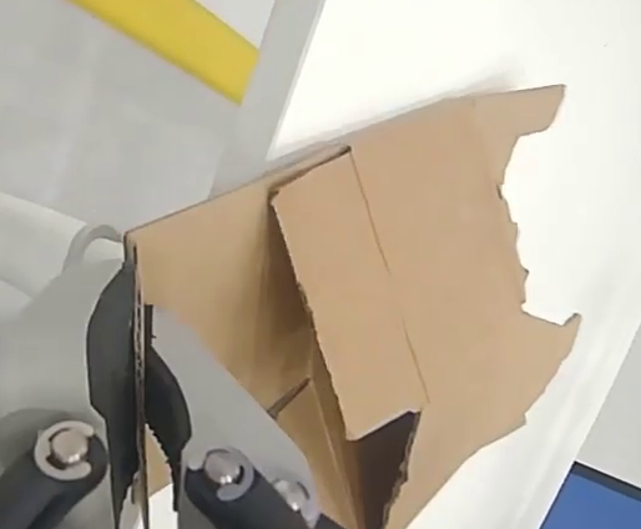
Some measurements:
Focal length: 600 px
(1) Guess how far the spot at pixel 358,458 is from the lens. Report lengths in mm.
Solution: About 202 mm
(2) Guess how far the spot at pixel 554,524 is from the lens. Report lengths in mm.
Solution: About 3237 mm
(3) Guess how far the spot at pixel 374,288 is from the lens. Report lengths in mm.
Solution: About 173 mm
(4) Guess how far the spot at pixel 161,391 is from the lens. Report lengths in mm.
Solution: About 106 mm
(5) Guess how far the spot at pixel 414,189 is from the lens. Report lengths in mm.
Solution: About 189 mm
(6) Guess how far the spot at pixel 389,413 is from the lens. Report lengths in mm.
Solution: About 174 mm
